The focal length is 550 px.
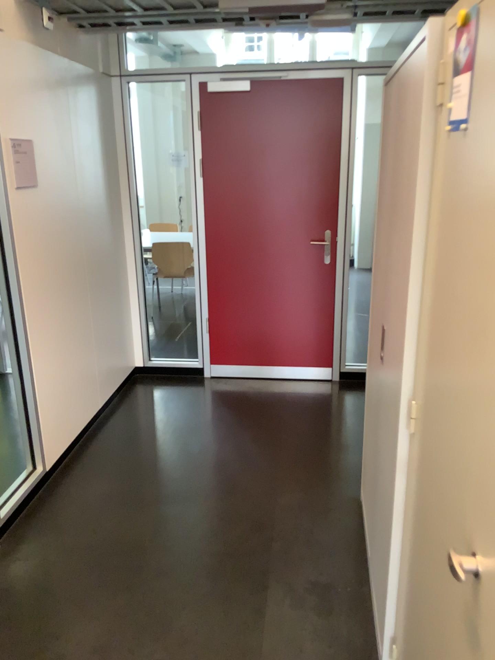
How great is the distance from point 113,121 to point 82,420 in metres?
1.93

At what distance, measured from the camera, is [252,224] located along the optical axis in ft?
12.6

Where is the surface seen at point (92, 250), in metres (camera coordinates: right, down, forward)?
(-0.95, -0.45, 3.36)

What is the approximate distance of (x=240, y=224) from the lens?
3855 millimetres

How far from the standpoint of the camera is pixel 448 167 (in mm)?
1098

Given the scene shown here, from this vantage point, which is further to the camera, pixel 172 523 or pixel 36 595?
pixel 172 523

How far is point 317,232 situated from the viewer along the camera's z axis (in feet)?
12.6

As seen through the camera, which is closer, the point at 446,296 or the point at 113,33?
the point at 446,296

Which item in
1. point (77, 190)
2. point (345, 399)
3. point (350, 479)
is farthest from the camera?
point (345, 399)

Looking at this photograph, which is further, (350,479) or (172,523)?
(350,479)

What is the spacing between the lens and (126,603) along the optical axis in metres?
2.05

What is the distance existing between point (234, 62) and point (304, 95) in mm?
500

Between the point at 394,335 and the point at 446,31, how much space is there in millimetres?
906

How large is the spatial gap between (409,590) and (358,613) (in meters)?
0.72

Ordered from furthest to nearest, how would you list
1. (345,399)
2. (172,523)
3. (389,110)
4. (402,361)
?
(345,399) → (172,523) → (389,110) → (402,361)

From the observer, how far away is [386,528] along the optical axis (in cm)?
177

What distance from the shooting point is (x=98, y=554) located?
231 centimetres

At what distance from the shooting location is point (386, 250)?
6.70 ft

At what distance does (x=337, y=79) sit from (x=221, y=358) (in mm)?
2109

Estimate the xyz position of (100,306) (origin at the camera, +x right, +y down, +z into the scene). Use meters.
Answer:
(-0.94, -0.10, 3.52)

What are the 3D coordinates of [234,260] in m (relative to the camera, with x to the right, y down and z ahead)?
(-0.09, -0.45, 3.94)

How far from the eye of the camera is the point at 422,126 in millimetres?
1236

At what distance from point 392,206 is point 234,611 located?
1.58 meters
